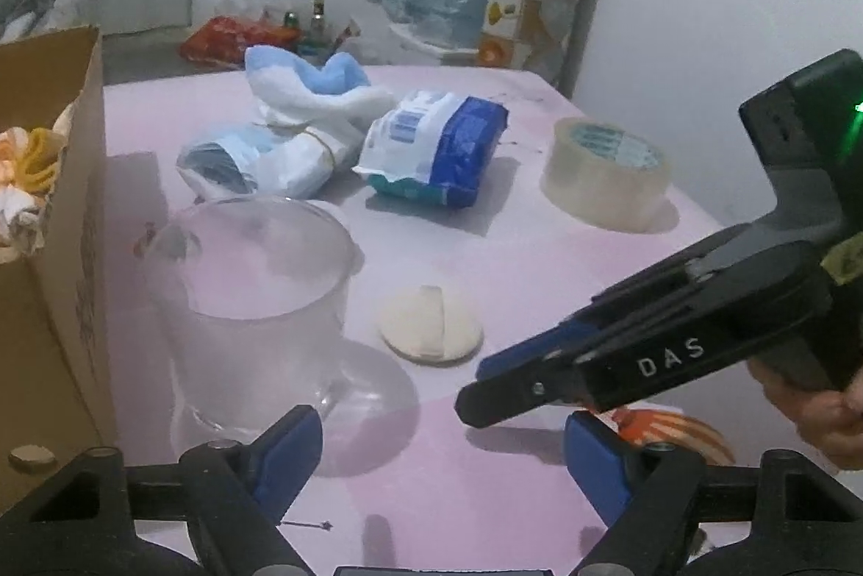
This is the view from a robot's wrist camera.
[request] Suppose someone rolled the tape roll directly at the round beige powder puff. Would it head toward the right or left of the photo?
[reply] left
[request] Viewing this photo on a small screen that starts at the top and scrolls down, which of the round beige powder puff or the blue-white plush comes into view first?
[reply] the blue-white plush
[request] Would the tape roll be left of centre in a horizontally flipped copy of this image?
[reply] yes
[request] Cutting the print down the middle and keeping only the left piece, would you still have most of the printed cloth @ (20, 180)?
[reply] yes
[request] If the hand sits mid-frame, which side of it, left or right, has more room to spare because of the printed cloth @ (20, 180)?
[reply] right
